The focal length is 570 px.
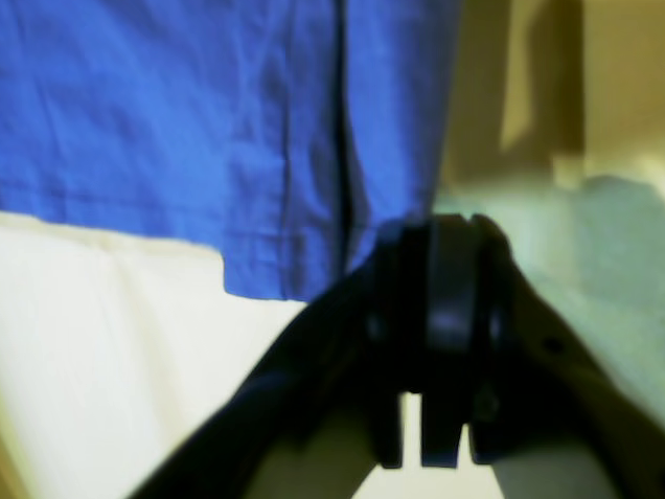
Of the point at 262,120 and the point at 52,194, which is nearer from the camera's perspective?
the point at 262,120

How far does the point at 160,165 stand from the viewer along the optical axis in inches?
8.96

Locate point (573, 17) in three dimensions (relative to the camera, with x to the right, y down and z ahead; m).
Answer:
(0.063, -0.061, 0.142)

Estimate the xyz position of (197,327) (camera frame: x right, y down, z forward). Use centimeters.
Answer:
(-5.8, 3.5, 26.3)

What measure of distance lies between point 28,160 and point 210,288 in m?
0.095

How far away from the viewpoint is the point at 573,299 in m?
0.171

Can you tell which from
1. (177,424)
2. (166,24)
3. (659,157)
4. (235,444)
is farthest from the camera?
(177,424)

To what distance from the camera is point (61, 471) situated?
0.383 m

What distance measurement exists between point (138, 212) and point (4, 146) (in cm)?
7.3

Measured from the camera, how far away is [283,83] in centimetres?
18.2

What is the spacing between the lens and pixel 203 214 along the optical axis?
8.91 inches

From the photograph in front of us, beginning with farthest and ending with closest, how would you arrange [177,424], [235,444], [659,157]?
1. [177,424]
2. [659,157]
3. [235,444]

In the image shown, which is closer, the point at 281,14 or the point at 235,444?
the point at 235,444

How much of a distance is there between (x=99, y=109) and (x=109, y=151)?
0.016m

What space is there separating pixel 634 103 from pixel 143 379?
0.255m

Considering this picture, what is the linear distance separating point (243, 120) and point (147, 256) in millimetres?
95

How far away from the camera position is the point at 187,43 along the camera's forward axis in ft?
0.657

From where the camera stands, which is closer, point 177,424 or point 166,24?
point 166,24

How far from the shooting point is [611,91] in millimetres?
143

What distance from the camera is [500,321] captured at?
0.087m

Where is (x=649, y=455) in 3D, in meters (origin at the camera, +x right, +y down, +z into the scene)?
(0.036, 0.023, 0.058)

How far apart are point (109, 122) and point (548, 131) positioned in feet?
0.534

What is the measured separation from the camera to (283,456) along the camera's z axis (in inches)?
2.75
